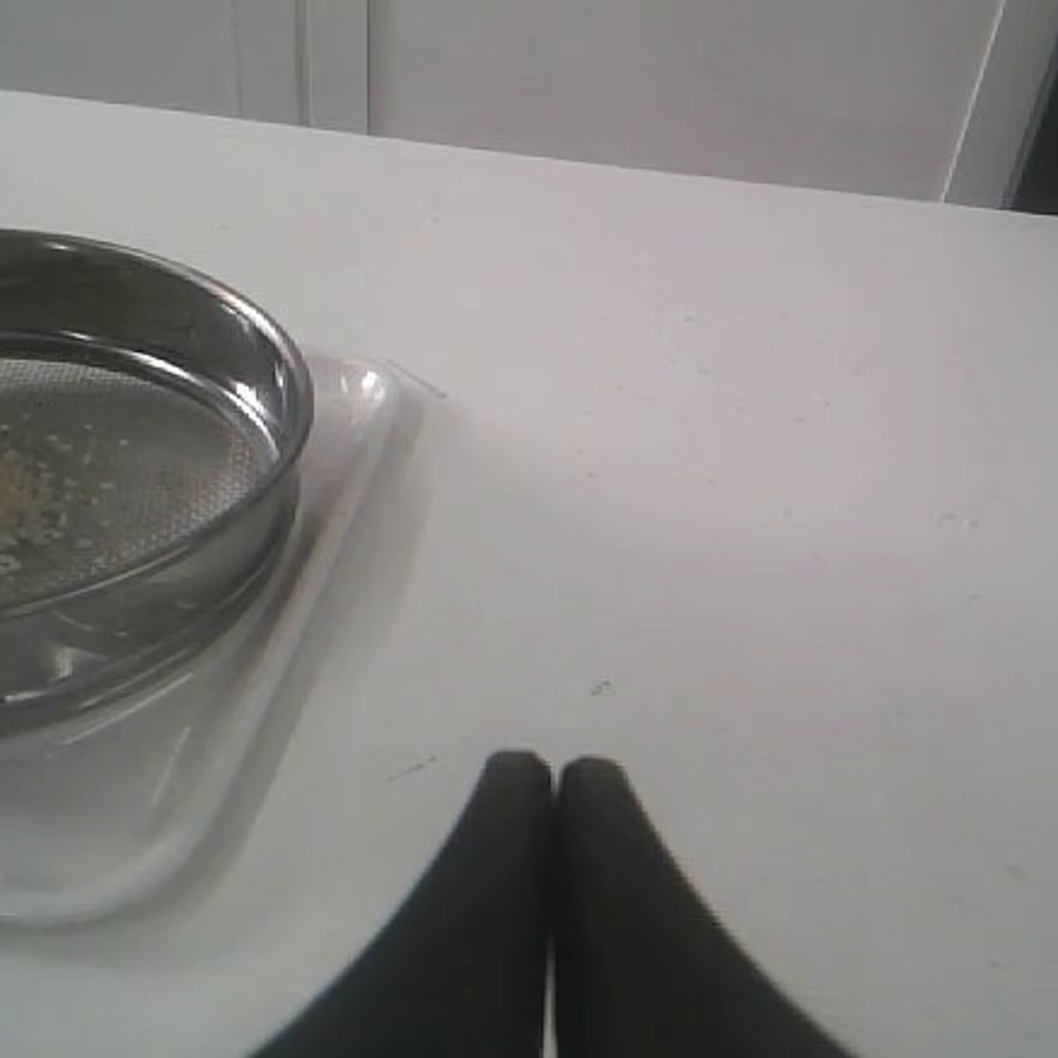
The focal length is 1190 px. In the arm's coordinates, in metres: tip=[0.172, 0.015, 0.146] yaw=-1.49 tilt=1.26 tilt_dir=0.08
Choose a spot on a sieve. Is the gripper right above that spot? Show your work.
Sieve: pixel (158, 397)
Going straight down, the gripper lands: below the picture
Gap right in the picture ≈ -0.135 m
Gap up in the picture ≈ 0.291 m
Picture right, in the arm's axes = (cos(yaw), sin(yaw)) = (cos(-1.49), sin(-1.49)) = (0.081, -0.997)
Picture up, in the arm's axes = (-sin(yaw), cos(yaw)) = (0.997, 0.081)
Move = gap right · picture right + gap up · picture up = -0.135 · (0.081, -0.997) + 0.291 · (0.997, 0.081) = (0.279, 0.158) m
Target = tip + move = (0.172, 0.015) + (0.279, 0.158) = (0.451, 0.173) m
Distance to move = √(0.279² + 0.158²) = 0.321 m
Lined up (within 0.02 m)? 0.321 ≥ 0.02, so no
